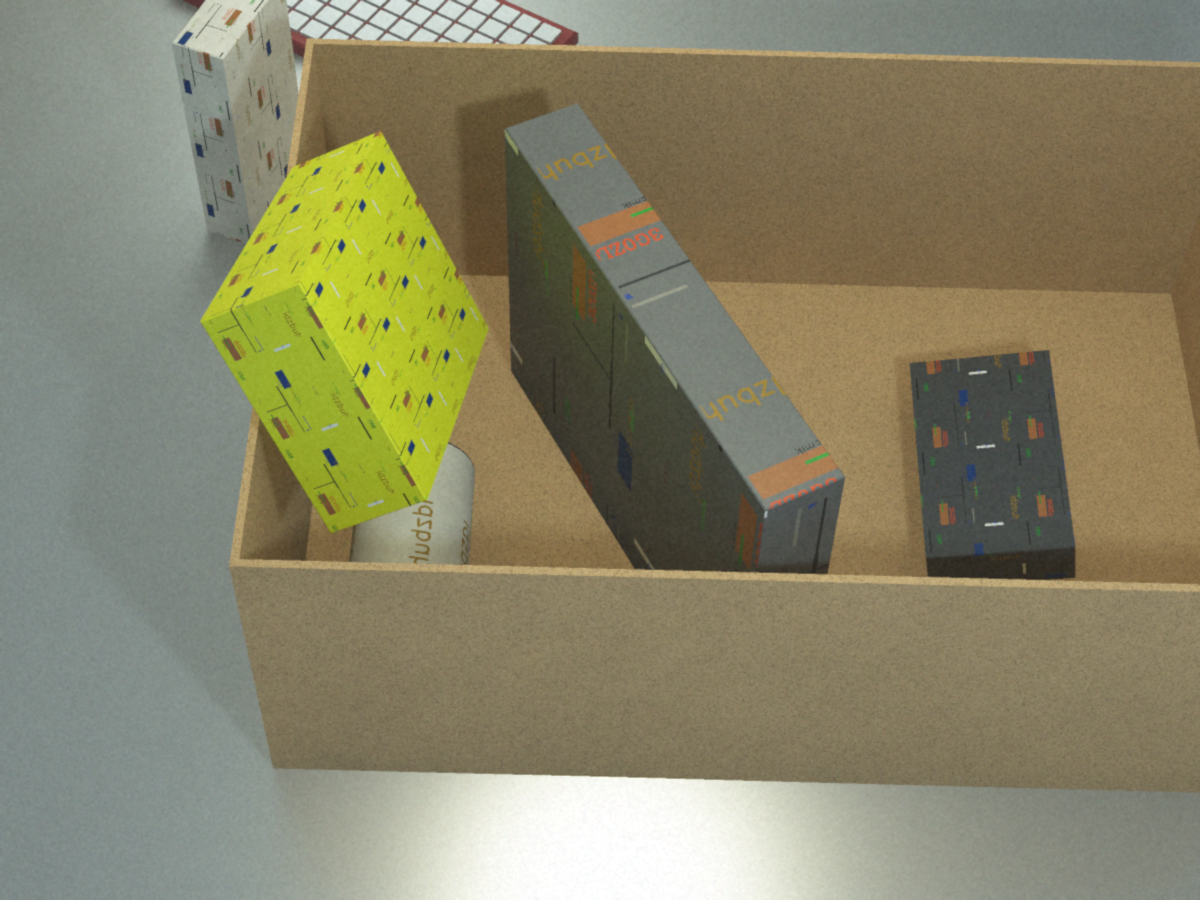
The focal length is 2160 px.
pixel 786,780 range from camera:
1.3 m.
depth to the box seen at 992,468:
1.4 m.
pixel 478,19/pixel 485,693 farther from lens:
Pixel 478,19.
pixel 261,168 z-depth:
1.5 m.
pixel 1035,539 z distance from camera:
1.4 m.
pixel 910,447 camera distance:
1.5 m.
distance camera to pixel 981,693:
1.2 m.
